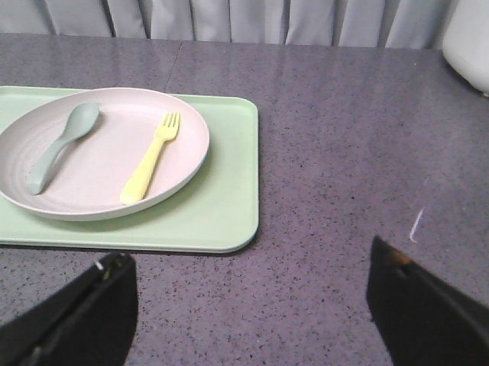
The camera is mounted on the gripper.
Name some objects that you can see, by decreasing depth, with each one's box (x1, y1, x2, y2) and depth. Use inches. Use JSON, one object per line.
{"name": "white rounded object", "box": [442, 0, 489, 95], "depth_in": 22.1}
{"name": "gray-green spoon", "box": [27, 102, 99, 195], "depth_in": 18.3}
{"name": "pink plate", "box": [0, 88, 209, 221], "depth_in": 15.8}
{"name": "yellow fork", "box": [120, 113, 181, 204], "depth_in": 14.9}

